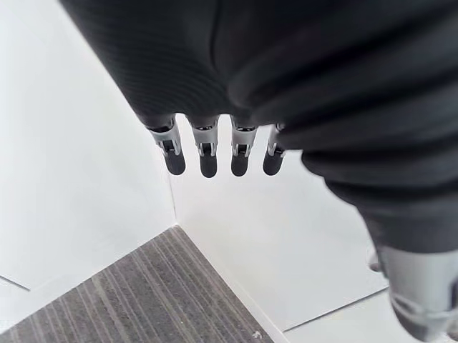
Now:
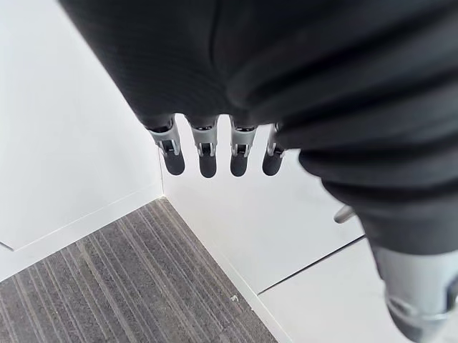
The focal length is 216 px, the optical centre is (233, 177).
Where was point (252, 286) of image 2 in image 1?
[276, 322]
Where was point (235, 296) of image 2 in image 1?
[258, 333]
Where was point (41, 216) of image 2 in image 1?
[55, 254]
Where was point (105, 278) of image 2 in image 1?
[120, 315]
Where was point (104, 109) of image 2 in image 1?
[113, 147]
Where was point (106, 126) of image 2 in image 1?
[115, 162]
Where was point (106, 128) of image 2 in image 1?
[116, 164]
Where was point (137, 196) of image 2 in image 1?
[151, 227]
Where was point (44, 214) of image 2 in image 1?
[59, 253]
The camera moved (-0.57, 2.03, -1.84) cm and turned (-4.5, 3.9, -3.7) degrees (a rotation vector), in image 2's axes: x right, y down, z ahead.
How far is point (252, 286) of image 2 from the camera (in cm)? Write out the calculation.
In image 1: (276, 322)
Lens distortion: small
Corrected for the turn = (276, 322) rotated by (4.5, -3.9, 3.7) degrees = (251, 299)
Shift in y = 299 - 286 = 13 px
Pixels from centre = 299 - 177 = 122 px
Depth = (focal length * move down - pixels from centre * move ahead) / shift = (216 * 2.03 - 122 * (-1.84)) / 13 = (438.48 - (-224.48)) / 13 = 662.96 / 13 = 51.0 cm
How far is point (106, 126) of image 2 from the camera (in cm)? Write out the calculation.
In image 1: (115, 162)
Lens distortion: small
Corrected for the turn = (115, 162) rotated by (4.5, -3.9, 3.7) degrees = (96, 135)
Shift in x = 96 - 106 = -10 px
Pixels from centre = 96 - 233 = -137 px
Depth = (focal length * move right - pixels from centre * move ahead) / shift = (216 * (-0.57) - (-137) * (-1.84)) / (-10) = (-123.12 - 252.08) / (-10) = -375.2 / (-10) = 37.5 cm
